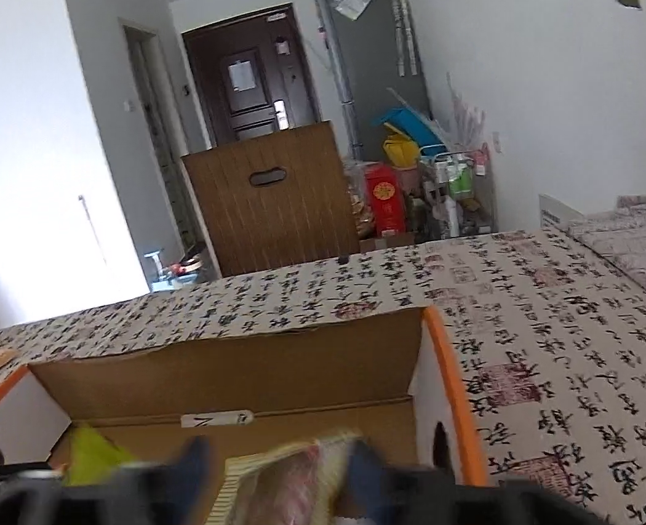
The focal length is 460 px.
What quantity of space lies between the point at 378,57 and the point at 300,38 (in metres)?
1.88

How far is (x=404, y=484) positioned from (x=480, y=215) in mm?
1990

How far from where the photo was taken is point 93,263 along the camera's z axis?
106.29 inches

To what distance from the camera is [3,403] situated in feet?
0.91

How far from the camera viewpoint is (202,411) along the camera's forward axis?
319 millimetres

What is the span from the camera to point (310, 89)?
4442 millimetres

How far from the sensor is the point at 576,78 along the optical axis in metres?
0.98

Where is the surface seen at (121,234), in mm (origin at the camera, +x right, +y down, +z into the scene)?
(-1236, -203, 2653)

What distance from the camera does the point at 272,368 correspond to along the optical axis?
299 mm

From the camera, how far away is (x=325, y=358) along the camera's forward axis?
0.29 m

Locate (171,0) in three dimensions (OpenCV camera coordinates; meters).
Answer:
(-1.452, -2.783, 3.998)

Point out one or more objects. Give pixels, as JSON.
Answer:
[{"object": "yellow-striped packet", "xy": [279, 504]}]

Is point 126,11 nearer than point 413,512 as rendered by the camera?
No

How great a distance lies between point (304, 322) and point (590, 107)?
0.97 m

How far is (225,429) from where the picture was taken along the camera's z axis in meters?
0.31

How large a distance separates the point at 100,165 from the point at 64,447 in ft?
8.47

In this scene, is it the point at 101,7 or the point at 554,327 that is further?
the point at 101,7

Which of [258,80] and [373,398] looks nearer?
[373,398]
